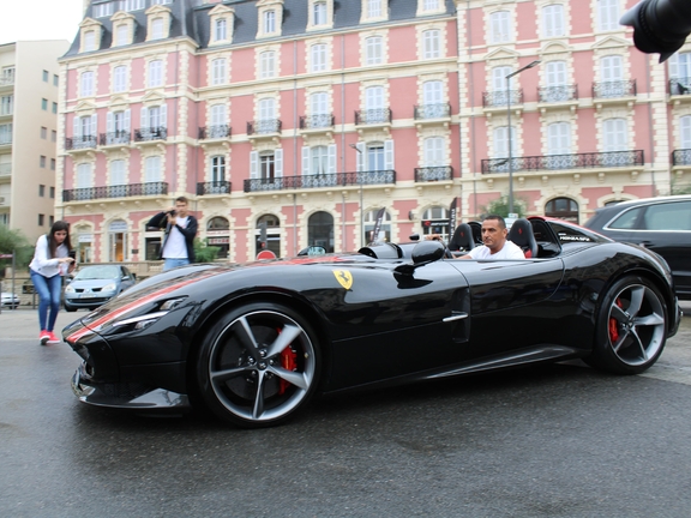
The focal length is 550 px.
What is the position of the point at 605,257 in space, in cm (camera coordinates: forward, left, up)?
(362, -168, 1)

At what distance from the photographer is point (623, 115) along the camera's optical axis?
2784cm

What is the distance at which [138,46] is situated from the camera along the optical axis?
3429 centimetres

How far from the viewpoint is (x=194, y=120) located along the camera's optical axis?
114ft

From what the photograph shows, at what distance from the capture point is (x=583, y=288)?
3472mm

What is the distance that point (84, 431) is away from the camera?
8.50ft

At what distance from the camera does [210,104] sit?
34.5 m

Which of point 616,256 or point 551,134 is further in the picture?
point 551,134

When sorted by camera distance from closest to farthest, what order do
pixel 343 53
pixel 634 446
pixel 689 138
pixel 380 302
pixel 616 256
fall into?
pixel 634 446, pixel 380 302, pixel 616 256, pixel 689 138, pixel 343 53

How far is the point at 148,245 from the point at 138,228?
124 centimetres

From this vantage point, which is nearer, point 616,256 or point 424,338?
point 424,338

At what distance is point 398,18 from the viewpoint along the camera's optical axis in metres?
31.8

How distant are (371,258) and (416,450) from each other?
122 centimetres

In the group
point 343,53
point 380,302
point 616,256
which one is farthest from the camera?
point 343,53

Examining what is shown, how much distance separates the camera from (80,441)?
8.00ft

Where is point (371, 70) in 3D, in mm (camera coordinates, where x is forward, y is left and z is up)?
(31748, -1471, 10835)

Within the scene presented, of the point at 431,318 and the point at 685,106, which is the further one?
the point at 685,106

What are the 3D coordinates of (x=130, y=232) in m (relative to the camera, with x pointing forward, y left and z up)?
(34.12, 13.42, 1.68)

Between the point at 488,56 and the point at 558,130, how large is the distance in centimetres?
522

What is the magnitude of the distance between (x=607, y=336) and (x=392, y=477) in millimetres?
2112

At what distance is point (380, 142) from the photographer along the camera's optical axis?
31714mm

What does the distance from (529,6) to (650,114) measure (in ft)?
26.7

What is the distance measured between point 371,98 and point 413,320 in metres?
30.6
